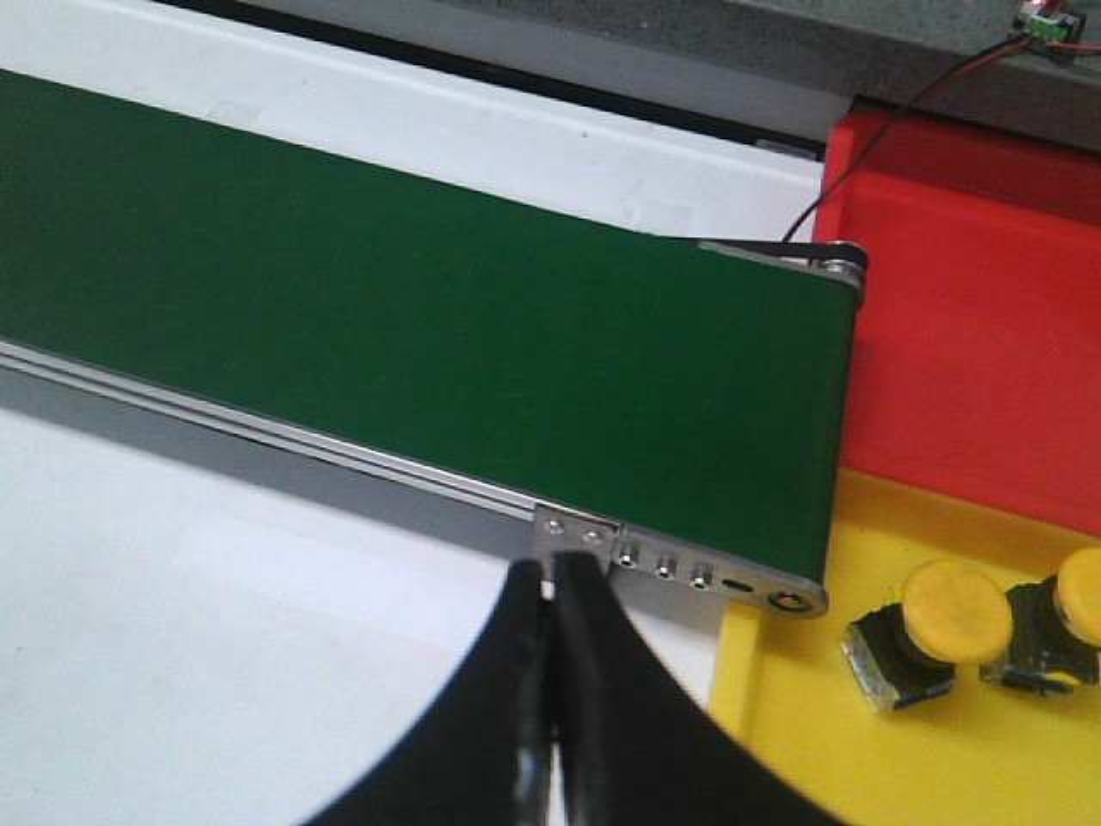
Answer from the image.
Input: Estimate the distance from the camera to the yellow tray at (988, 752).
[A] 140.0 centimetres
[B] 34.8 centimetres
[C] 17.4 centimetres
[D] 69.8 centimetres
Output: [B] 34.8 centimetres
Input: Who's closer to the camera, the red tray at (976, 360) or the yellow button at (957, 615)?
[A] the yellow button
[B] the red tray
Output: [A] the yellow button
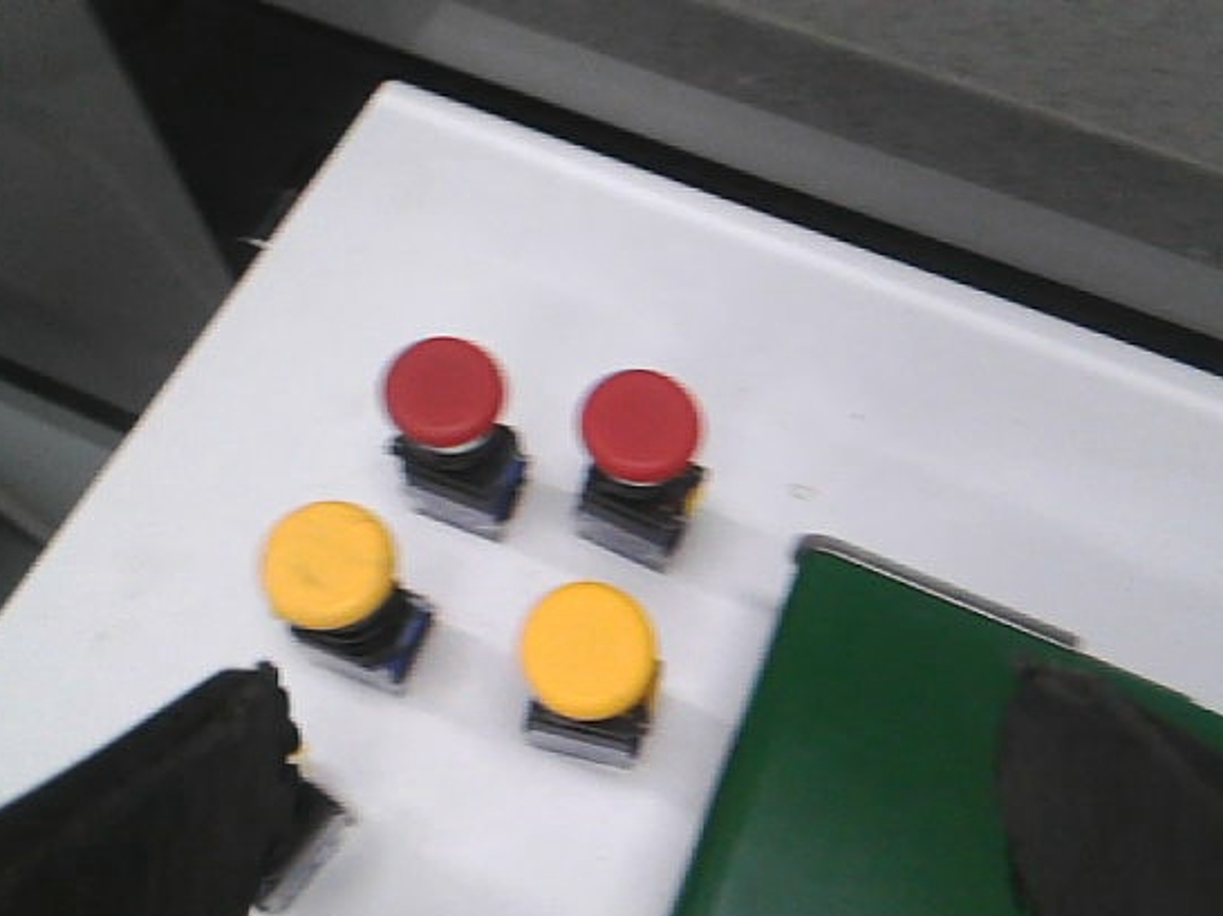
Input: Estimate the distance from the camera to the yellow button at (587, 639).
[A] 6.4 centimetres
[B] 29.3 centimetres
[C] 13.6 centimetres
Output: [B] 29.3 centimetres
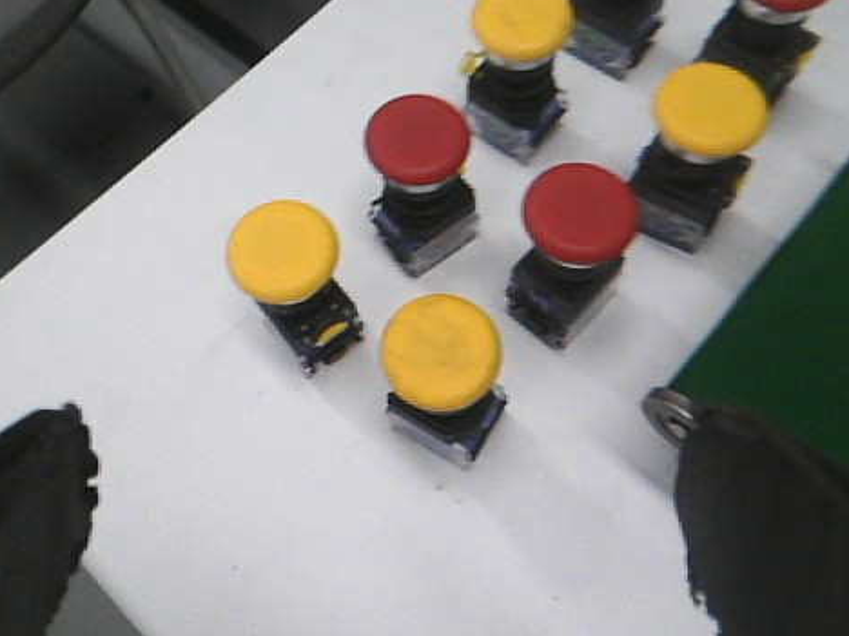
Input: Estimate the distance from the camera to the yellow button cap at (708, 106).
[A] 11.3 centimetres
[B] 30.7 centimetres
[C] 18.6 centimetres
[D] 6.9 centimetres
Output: [B] 30.7 centimetres
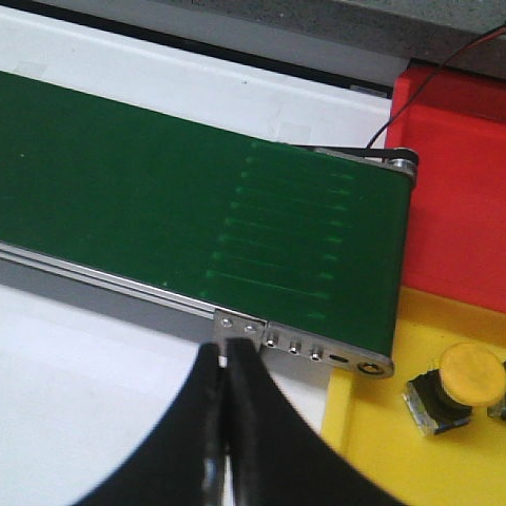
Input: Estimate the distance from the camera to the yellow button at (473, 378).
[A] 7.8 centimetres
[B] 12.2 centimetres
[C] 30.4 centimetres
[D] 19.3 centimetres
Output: [C] 30.4 centimetres
